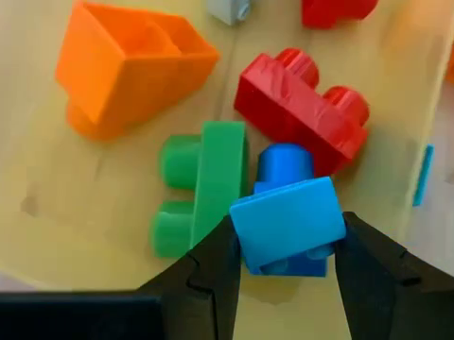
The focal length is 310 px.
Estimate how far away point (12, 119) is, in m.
0.160
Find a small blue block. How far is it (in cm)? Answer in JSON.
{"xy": [288, 224], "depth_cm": 8.7}
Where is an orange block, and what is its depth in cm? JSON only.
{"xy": [126, 61], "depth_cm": 11.2}
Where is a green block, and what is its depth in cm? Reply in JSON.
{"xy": [199, 185], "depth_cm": 12.7}
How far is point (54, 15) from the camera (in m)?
0.176
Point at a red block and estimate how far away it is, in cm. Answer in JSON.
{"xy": [301, 97], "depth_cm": 13.7}
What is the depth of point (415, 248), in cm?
16.1
